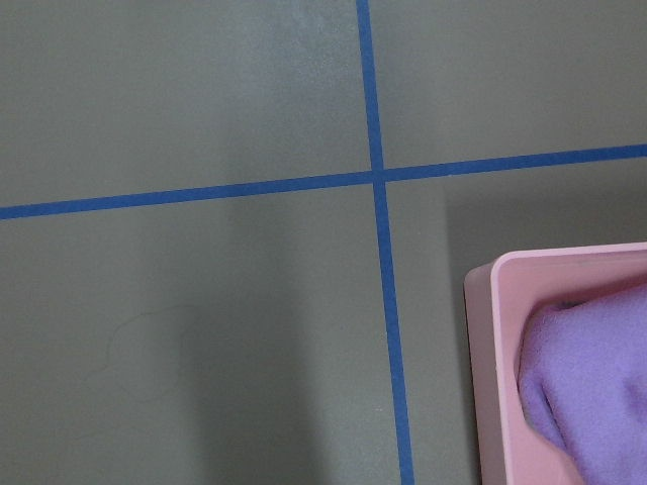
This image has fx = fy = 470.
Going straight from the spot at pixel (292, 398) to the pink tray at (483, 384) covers 14.5 cm.
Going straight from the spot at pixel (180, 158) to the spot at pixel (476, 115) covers 24.2 cm.
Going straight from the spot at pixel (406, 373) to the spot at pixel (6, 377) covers 32.4 cm.
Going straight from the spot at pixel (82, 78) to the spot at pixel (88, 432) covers 29.2 cm.
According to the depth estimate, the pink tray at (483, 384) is 31.7 cm from the camera.
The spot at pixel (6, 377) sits 38.0 cm from the camera.
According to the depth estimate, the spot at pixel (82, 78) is 39.1 cm from the camera.
